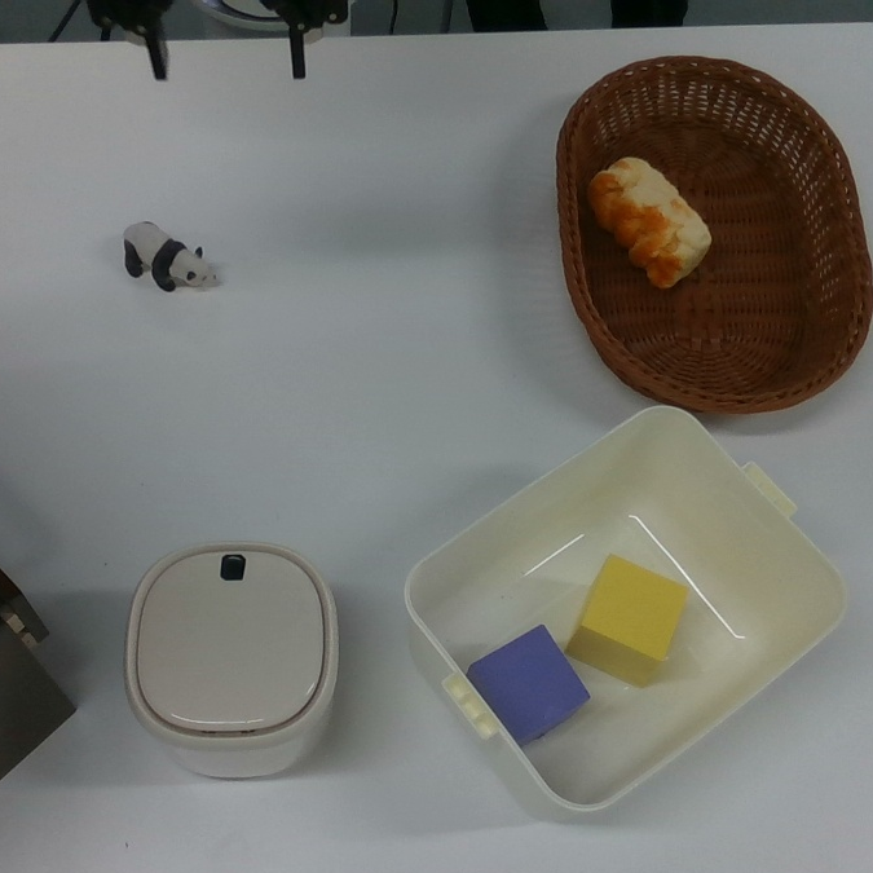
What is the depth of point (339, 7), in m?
0.631
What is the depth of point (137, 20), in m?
0.639
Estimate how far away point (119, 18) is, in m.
0.644
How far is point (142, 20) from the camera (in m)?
0.639
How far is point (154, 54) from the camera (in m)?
0.665
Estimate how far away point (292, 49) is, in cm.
66.1
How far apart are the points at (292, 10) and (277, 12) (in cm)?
0.9
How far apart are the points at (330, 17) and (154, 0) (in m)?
0.096
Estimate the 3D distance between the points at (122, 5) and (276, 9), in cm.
8.7
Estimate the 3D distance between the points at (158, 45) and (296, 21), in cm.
8.7
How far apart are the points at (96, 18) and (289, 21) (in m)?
0.106
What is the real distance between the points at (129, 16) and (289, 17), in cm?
8.9
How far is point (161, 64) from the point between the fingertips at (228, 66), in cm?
4.0
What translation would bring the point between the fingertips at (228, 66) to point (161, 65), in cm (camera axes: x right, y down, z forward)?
-3.8, 0.4, -1.4
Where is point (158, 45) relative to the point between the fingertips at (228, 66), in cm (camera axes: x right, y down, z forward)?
-3.8, -0.5, -2.0
